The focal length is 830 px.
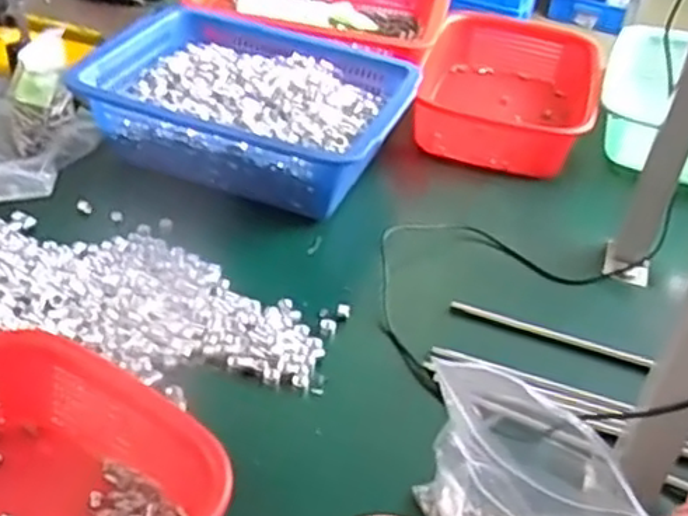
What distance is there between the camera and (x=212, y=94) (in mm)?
869

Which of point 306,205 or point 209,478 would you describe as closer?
point 209,478

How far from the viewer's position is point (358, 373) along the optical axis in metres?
0.66

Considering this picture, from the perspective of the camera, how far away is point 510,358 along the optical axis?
0.69m

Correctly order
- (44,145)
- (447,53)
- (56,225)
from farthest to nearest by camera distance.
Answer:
(447,53), (44,145), (56,225)

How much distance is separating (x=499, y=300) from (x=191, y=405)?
0.971ft

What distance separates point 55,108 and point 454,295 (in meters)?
0.46

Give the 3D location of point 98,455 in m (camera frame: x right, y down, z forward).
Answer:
(-0.164, 0.132, 0.555)

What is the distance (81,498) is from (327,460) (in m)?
0.17

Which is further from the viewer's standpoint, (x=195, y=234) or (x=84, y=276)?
(x=195, y=234)

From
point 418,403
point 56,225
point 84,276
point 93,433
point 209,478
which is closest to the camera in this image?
point 209,478

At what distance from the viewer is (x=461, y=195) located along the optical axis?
896 millimetres

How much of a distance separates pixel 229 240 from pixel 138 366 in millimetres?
193

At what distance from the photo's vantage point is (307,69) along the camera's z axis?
91.4 centimetres

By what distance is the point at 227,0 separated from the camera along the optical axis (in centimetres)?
109.0

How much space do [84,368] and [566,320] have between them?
41.5 cm

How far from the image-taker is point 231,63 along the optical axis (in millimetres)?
910

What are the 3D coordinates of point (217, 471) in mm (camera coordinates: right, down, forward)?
(-74, 125, 485)

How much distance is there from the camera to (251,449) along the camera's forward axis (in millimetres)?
606

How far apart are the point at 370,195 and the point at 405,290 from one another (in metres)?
0.15

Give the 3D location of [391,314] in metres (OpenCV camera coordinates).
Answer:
(0.041, 0.049, 0.713)

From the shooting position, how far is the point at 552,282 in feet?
2.57

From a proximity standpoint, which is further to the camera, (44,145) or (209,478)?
(44,145)
